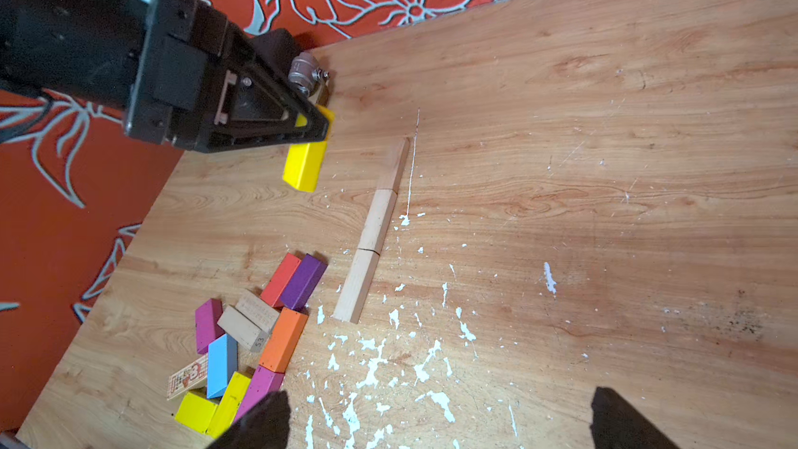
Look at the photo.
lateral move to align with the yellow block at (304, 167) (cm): left by 12.1
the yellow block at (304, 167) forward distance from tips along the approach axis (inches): 8.0
